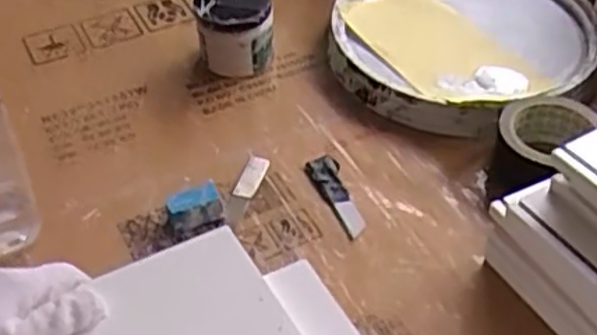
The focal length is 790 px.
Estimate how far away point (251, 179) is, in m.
0.744
